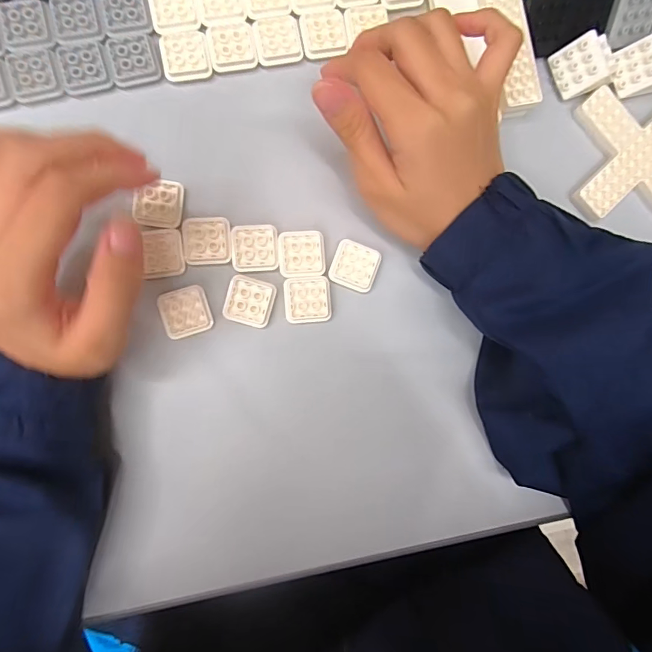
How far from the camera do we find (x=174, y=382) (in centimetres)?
25.3

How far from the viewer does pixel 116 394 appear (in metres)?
0.25

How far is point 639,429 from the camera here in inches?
8.99

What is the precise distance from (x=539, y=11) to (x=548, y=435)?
0.25 m

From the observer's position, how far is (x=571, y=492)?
0.27m

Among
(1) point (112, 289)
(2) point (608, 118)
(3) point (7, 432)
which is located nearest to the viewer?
(1) point (112, 289)

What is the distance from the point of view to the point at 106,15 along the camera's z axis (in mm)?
245

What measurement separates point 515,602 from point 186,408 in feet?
0.72

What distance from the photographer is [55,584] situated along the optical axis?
21.1 cm

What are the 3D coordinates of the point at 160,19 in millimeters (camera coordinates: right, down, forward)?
(-98, -182, 249)

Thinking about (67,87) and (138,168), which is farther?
(67,87)

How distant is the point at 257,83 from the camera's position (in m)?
0.26

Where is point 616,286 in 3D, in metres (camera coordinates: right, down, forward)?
(0.145, -0.020, 0.210)

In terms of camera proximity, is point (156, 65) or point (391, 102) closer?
point (391, 102)

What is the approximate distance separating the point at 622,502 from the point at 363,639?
6.80 inches

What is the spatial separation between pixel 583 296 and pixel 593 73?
156 millimetres

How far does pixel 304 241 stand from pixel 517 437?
0.17 meters

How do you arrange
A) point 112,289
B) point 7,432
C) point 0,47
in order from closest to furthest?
point 112,289 < point 7,432 < point 0,47

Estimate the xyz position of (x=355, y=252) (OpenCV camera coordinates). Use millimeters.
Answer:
(18, -45, 258)

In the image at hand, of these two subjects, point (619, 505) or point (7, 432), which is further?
point (619, 505)

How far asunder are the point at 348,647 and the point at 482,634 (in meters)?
0.07

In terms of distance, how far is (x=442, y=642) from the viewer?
0.23 meters

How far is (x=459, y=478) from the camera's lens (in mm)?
270
